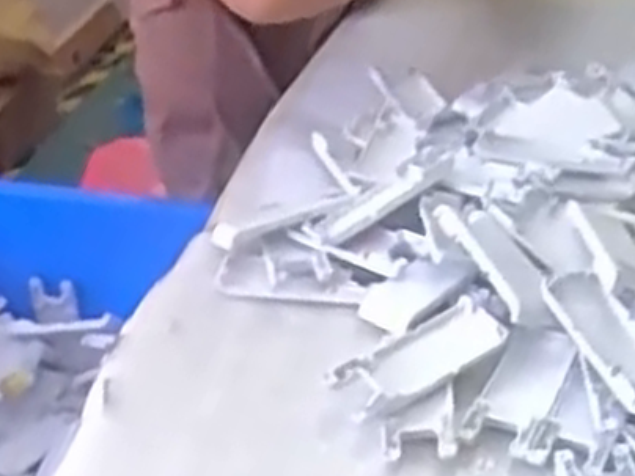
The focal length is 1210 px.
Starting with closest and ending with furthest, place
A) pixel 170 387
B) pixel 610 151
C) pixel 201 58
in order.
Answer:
pixel 170 387 < pixel 610 151 < pixel 201 58

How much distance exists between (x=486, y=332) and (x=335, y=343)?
94mm

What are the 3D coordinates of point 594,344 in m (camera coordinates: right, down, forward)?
(0.150, 0.058, 0.662)

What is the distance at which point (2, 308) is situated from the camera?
42.93 inches

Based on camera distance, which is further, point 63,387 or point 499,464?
point 63,387

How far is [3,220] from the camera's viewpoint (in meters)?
1.05

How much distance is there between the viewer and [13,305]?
1.09 meters

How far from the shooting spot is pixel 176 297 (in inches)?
30.53

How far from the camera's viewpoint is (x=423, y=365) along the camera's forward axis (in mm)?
684

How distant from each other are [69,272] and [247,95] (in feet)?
0.84

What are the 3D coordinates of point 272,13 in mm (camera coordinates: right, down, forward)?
(-34, -171, 920)

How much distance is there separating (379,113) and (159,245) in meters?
0.23

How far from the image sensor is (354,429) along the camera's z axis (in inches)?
25.95

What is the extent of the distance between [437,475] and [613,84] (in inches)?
16.79

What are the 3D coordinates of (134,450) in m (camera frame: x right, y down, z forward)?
(-0.101, 0.117, 0.668)

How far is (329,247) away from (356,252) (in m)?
0.02

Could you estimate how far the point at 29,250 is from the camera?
1061mm

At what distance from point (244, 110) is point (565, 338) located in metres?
0.56

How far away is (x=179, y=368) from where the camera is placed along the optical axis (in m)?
0.71

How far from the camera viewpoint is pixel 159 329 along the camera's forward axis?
2.449 ft

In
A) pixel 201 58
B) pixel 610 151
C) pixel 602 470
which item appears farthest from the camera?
pixel 201 58

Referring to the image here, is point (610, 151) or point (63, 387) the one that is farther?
point (63, 387)

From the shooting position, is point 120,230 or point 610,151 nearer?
point 610,151
